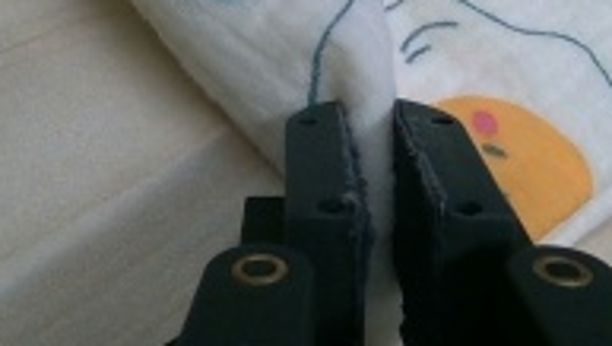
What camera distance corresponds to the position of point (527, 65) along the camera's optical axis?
0.373 ft

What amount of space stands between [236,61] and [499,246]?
0.04 metres

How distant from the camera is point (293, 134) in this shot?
0.09 meters

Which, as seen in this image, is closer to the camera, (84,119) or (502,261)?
(502,261)

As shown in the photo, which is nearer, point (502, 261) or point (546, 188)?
point (502, 261)

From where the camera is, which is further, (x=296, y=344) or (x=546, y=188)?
(x=546, y=188)

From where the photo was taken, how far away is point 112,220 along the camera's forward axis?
0.10 meters

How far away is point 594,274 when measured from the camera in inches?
2.60

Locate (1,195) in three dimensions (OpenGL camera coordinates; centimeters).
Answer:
(-4.5, -0.3, -10.2)

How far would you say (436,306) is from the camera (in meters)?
0.07

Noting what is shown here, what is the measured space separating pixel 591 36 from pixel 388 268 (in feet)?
0.20

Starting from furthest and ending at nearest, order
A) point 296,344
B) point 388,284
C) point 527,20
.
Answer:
point 527,20 → point 388,284 → point 296,344

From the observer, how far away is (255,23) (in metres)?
0.10

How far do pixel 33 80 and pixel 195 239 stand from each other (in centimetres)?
3.6

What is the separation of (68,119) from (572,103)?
0.269 ft

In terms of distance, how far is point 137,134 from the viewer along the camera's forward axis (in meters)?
0.11

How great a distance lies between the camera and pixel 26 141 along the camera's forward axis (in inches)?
4.14

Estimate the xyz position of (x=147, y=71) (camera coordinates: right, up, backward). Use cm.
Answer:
(-2.7, 1.7, -11.5)

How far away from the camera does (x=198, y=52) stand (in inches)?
3.83

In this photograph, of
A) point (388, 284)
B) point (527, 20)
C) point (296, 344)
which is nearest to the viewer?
point (296, 344)

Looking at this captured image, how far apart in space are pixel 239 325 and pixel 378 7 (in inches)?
2.22

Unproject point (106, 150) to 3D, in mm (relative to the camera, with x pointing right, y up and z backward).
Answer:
(-31, 4, -108)

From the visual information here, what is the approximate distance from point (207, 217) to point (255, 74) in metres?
0.03
